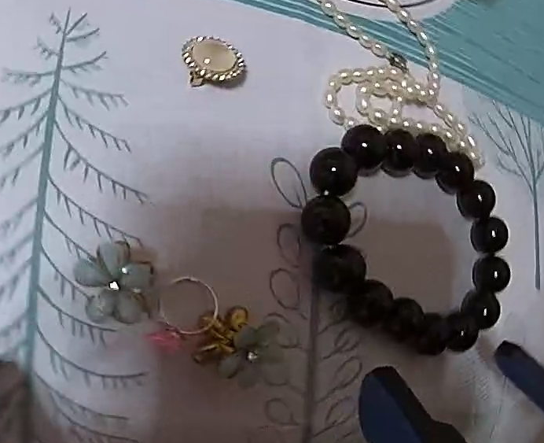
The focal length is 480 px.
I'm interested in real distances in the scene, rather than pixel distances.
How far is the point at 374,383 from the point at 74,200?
90 mm

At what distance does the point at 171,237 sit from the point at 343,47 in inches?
3.84

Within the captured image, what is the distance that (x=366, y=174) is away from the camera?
16.7 centimetres

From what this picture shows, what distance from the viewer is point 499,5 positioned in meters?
0.236

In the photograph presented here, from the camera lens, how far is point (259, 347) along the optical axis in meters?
0.141

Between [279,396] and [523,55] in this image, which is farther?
[523,55]

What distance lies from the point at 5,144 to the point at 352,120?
0.369 ft

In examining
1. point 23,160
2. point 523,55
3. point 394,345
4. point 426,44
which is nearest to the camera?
point 23,160

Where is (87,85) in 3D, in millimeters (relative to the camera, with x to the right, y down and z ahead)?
(-52, -40, 128)

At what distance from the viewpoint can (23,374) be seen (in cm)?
11.0

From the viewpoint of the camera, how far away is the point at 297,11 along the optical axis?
0.166m

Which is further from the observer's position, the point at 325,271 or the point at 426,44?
the point at 426,44

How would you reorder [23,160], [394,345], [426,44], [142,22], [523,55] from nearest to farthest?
[23,160] → [142,22] → [394,345] → [426,44] → [523,55]

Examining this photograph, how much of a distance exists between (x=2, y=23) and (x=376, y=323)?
15.1cm

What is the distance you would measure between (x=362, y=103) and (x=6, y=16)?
0.122 metres

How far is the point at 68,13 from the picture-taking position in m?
0.128

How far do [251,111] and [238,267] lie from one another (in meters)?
0.049

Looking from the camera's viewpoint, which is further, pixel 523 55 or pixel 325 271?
pixel 523 55

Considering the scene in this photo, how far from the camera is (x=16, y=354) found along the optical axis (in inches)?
4.32

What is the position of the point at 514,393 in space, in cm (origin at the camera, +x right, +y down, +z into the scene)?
(11.7, 7.6, 19.6)

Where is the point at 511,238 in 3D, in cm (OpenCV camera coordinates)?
(11.1, 0.6, 20.4)

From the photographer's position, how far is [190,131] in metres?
0.140

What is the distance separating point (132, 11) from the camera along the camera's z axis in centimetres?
13.7
